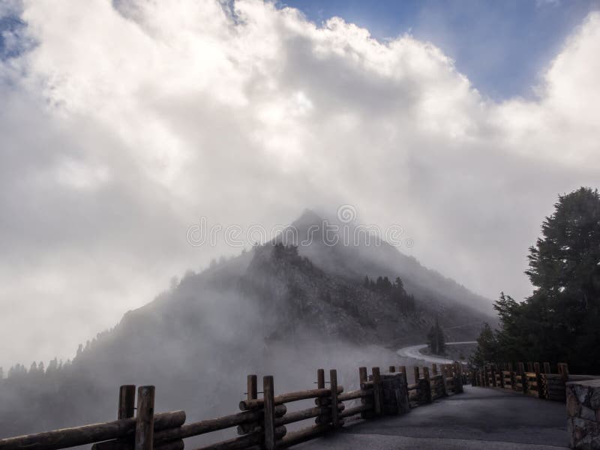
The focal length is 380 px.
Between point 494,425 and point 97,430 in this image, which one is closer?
point 97,430

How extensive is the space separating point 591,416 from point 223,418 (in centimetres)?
713

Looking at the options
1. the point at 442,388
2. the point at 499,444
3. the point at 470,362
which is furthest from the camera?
the point at 470,362

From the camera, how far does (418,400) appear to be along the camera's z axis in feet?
63.4

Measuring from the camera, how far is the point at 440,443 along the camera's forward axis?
8742mm

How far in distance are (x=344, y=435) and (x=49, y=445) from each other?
7837mm

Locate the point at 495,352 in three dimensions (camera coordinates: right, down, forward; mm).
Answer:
(21156, 13766, 40688)

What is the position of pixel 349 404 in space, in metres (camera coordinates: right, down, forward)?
(9.83, 35.41, 74.06)

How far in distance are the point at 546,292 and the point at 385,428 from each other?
23460 millimetres

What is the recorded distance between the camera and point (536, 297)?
93.6ft

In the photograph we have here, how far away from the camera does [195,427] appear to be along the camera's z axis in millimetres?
7203

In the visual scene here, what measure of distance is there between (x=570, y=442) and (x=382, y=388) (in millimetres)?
7813

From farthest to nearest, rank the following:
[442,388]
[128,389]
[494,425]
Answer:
[442,388], [494,425], [128,389]

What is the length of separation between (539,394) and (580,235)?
14645 mm

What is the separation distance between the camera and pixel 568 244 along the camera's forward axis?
94.4ft

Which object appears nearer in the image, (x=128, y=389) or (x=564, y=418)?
(x=128, y=389)

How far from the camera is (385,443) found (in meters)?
8.98

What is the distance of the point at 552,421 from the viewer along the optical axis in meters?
11.3

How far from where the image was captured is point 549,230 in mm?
29938

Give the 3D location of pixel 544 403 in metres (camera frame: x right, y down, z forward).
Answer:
(10.76, 7.86, 16.52)

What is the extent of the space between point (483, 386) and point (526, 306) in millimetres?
10956

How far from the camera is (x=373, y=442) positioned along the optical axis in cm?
916

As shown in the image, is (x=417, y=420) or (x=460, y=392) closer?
(x=417, y=420)
